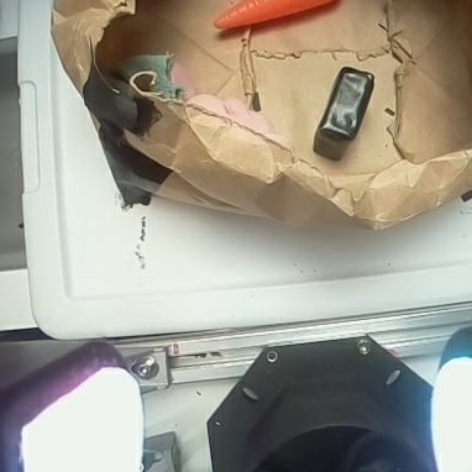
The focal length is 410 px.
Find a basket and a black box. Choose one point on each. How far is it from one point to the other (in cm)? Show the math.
Basket: at (269, 173), depth ~ 16.5 cm
Black box: at (344, 111), depth ~ 24.6 cm
Difference across the image ~ 6.4 cm
Depth difference = 24.6 - 16.5 = 8.1 cm
Straight-line distance = sqrt(difference across the image**2 + depth difference**2) = sqrt(6.4**2 + 8.1**2) = 10.3 cm
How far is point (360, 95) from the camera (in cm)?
24.6
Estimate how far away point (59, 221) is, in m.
0.280
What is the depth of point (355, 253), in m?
0.274
